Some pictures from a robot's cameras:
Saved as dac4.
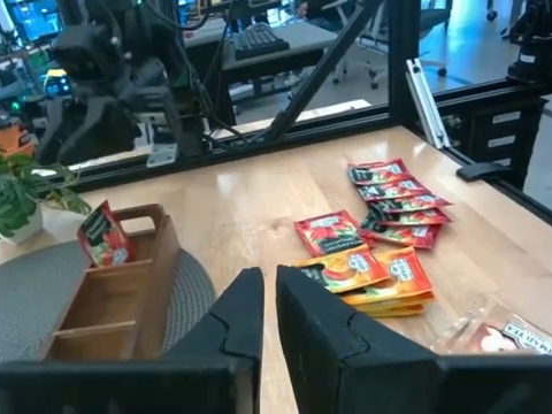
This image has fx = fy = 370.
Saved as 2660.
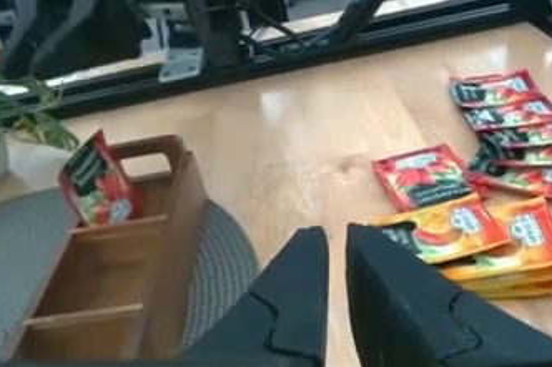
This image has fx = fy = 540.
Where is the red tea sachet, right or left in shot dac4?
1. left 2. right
1
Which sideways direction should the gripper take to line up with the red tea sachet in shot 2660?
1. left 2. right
1
